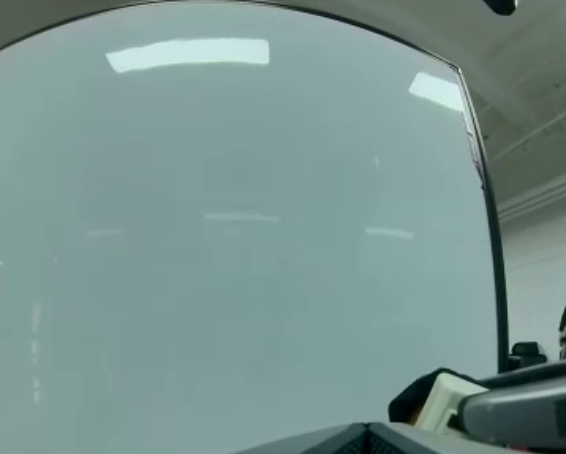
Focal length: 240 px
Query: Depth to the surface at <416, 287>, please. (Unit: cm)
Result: 20.5
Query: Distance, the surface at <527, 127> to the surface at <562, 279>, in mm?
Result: 1543
